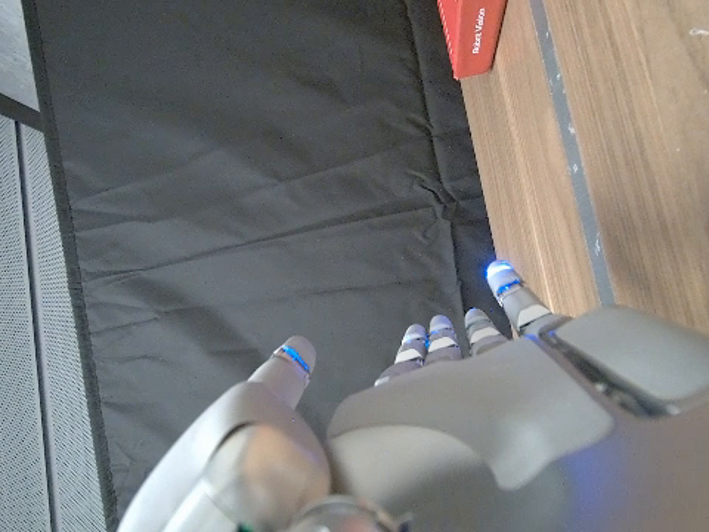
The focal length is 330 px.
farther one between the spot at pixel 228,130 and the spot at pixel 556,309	the spot at pixel 228,130
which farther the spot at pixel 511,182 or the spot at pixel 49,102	the spot at pixel 49,102
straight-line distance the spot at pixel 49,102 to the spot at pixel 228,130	17 inches
